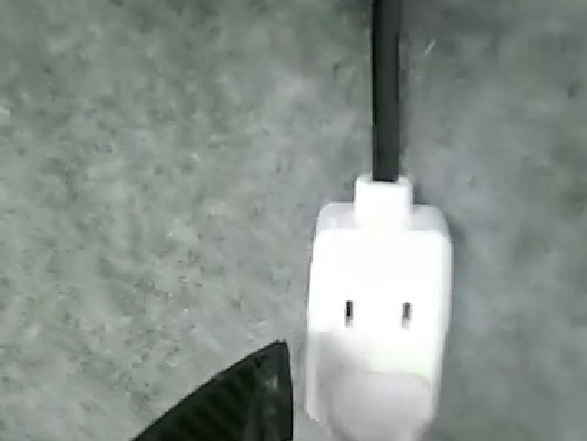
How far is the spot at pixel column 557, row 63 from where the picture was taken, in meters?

0.123 m.

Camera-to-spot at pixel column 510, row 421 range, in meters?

0.160 m.

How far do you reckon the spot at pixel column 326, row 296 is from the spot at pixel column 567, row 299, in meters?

0.059 m.

